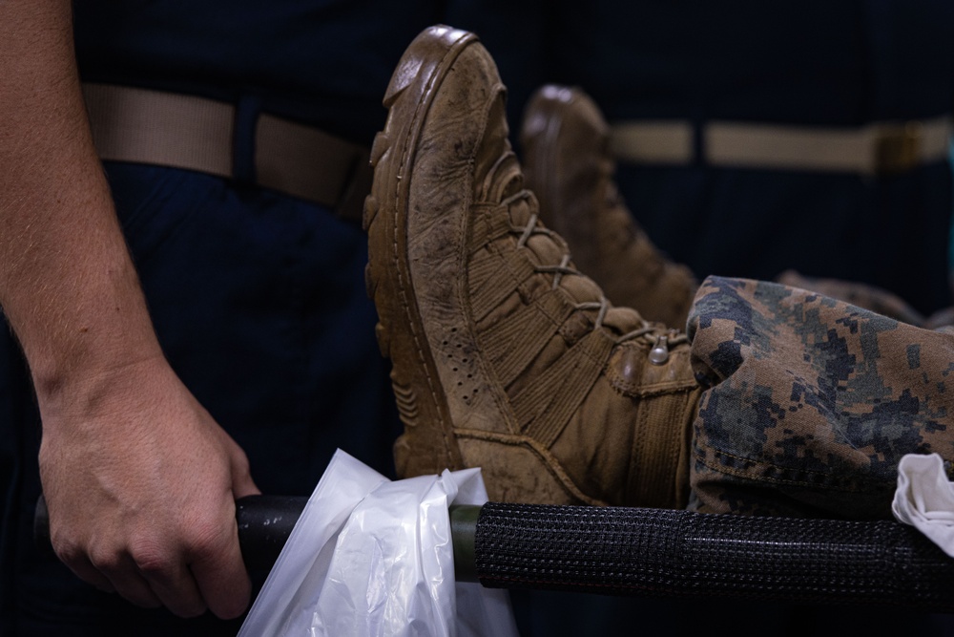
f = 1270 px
The true width of the tan web belt located at (x=215, y=143) is 0.05 m.
From the image, the width of the black rubber handle located at (x=249, y=519) is estimated at 0.04 m.
Between the black rubber handle located at (x=249, y=519) and the tan web belt located at (x=215, y=143), the object deeper in the scene is the tan web belt.
